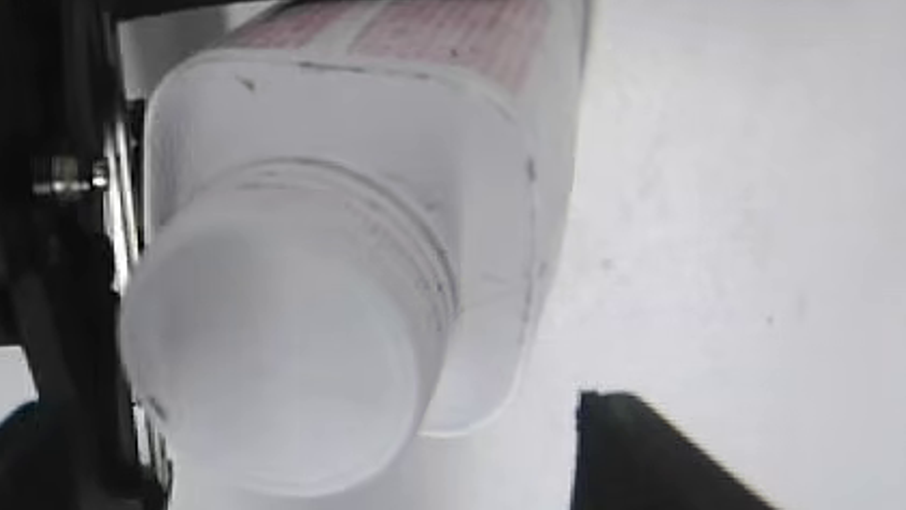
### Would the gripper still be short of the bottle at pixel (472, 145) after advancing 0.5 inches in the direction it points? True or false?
True.

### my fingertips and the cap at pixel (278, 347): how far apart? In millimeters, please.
It measures 16 millimeters.

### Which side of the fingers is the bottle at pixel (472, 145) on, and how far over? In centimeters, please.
For the bottle at pixel (472, 145): 1.9 centimeters to the right.

